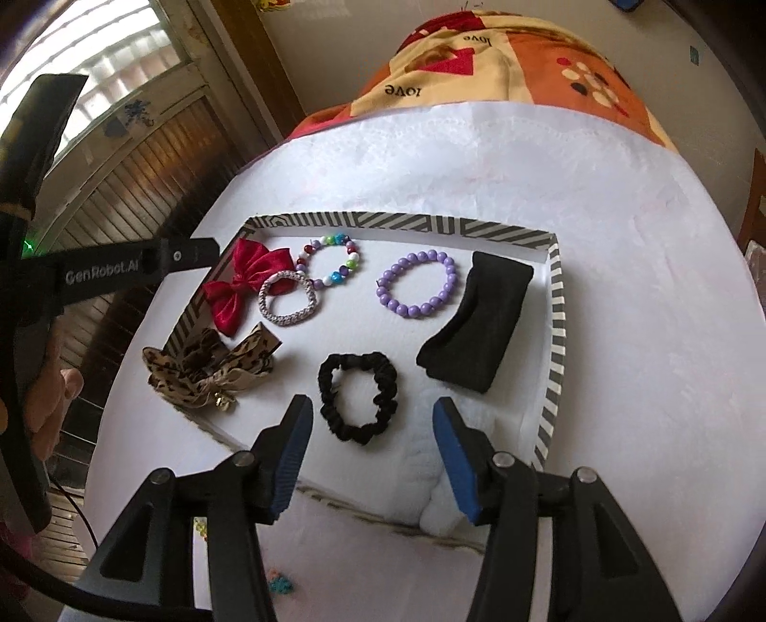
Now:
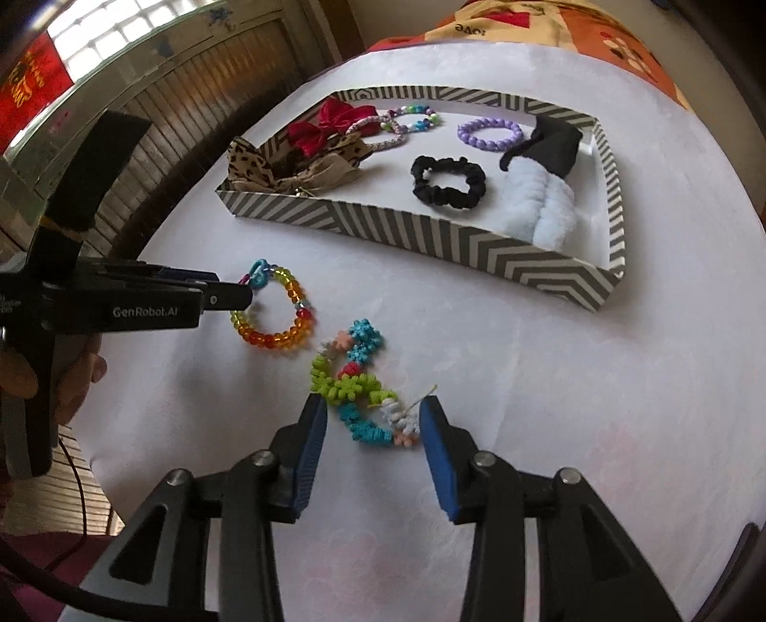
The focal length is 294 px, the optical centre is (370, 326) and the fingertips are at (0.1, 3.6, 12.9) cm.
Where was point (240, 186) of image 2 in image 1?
[164, 395]
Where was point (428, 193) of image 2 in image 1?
[334, 420]
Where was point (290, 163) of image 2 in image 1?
[207, 352]
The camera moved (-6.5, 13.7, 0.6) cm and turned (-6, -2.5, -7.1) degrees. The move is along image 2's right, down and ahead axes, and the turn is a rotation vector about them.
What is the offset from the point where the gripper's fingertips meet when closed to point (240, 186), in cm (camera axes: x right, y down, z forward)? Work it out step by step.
Same point in image 1: (164, 395)
Lens distortion: too large to triangulate
Depth ≈ 21.4 cm
Right of the camera ≈ -11.1 cm
Down from the camera ≈ -12.0 cm
From the fingertips = (right, down, depth) − fingertips = (-11.1, -12.0, 21.4) − (0.1, 3.6, 12.9) = (-11.2, -15.6, 8.5) cm
Between the fingers? no
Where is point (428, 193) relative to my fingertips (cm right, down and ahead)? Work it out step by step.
Same point in image 1: (334, 420)
Lens distortion: too large to triangulate
Depth ≈ 19.2 cm
Right of the camera ≈ 4.2 cm
Down from the camera ≈ -9.5 cm
From the fingertips = (right, down, depth) − fingertips = (4.2, -9.5, 19.2) − (0.1, 3.6, 12.9) = (4.1, -13.1, 6.3) cm
Between the fingers? no
